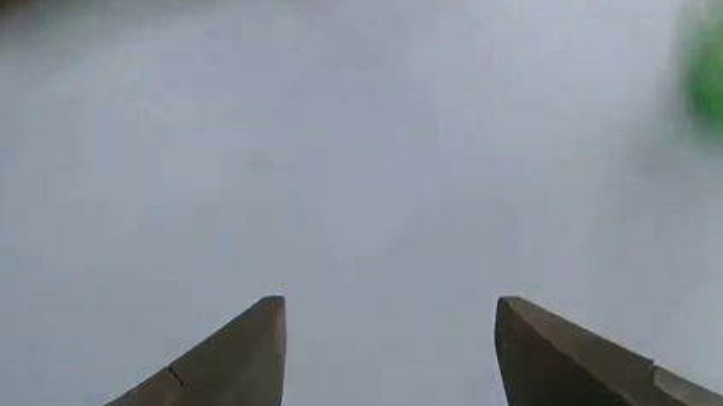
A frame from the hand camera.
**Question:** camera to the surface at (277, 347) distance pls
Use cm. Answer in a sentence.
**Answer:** The distance between the lens and the surface at (277, 347) is 9.3 cm.

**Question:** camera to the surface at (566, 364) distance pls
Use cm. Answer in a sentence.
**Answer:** The distance between the lens and the surface at (566, 364) is 7.8 cm.

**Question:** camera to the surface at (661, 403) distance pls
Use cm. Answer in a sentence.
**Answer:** The distance between the lens and the surface at (661, 403) is 6.4 cm.

